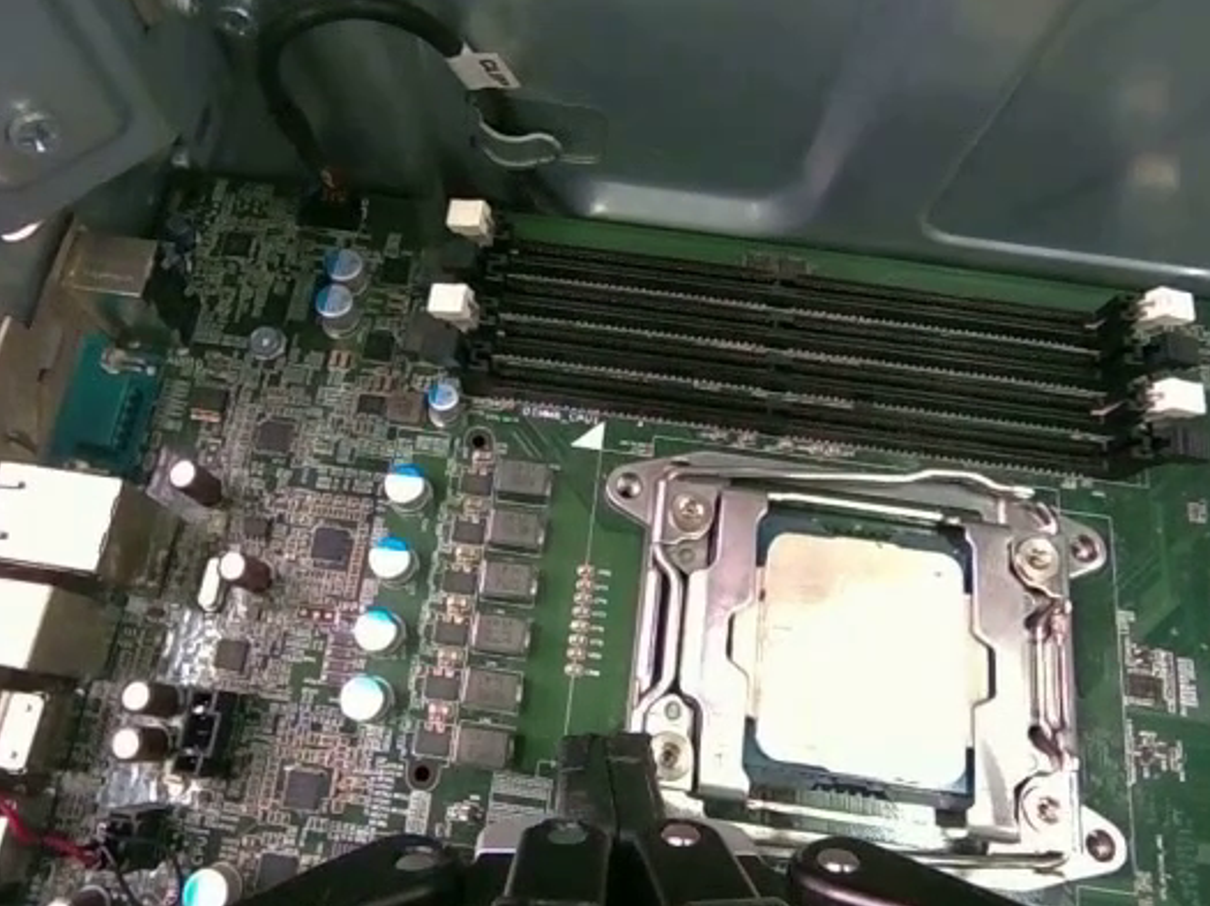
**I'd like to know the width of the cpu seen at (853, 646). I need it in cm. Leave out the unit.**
4.9

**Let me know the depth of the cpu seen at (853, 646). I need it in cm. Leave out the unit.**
17.3

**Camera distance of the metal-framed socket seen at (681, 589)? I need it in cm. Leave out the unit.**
17.9

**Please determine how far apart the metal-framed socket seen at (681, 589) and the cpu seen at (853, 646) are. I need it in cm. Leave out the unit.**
3.4

